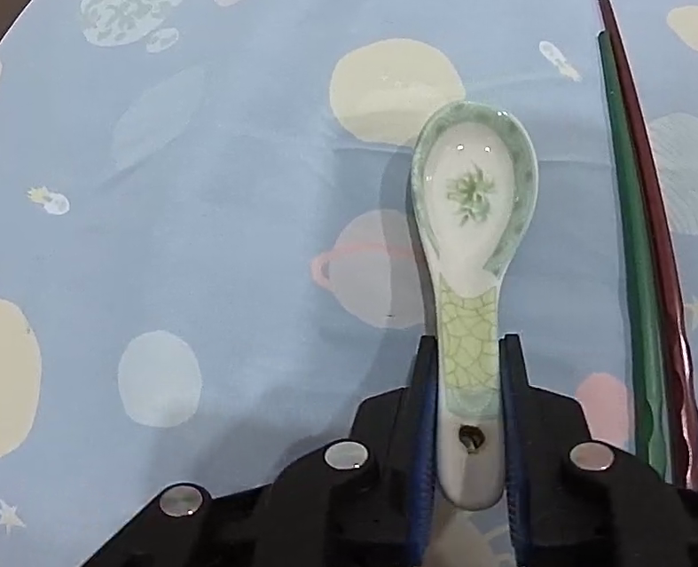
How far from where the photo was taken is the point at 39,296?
155 millimetres

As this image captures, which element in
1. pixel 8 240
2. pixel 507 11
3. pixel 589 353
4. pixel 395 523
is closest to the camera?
pixel 395 523

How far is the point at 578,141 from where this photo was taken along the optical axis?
6.32 inches

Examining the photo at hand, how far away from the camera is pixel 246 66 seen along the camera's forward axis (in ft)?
0.59

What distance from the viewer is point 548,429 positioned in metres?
0.08

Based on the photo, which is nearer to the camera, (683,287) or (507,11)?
(683,287)

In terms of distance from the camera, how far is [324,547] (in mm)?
62

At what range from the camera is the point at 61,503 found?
0.429 feet

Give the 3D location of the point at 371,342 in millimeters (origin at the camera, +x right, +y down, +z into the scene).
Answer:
(6, 15, 143)

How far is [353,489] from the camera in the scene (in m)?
0.08

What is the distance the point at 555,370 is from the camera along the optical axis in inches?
5.33

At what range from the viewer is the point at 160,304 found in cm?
15.1

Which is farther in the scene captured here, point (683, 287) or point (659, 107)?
point (659, 107)

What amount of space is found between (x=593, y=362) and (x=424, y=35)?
0.13 meters

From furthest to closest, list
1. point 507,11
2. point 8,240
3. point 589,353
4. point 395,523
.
1. point 507,11
2. point 8,240
3. point 589,353
4. point 395,523

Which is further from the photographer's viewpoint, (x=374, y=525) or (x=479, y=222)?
(x=479, y=222)

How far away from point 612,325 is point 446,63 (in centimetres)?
10.4

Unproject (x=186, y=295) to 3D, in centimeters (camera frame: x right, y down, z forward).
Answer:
(-4.6, 0.4, 15.1)

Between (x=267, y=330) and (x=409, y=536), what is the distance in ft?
0.28

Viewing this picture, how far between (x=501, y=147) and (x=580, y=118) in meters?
0.04

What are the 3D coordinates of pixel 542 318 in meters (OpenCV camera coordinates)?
(0.052, 0.010, 0.141)

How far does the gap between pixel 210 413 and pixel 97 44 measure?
15.6 cm

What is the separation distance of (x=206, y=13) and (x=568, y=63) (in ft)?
0.47
